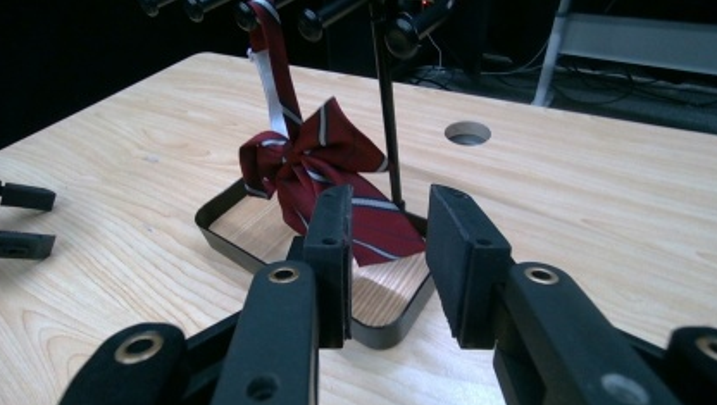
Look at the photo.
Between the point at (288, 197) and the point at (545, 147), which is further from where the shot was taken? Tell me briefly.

That's the point at (545, 147).

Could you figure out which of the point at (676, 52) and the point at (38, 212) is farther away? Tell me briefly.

The point at (676, 52), I'd say.

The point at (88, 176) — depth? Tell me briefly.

That's 43.6 cm.

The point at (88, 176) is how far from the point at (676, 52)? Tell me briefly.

165.8 cm

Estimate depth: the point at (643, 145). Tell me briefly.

I'd estimate 36.6 cm.

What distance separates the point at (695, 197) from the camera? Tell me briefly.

It's about 30.9 cm away.

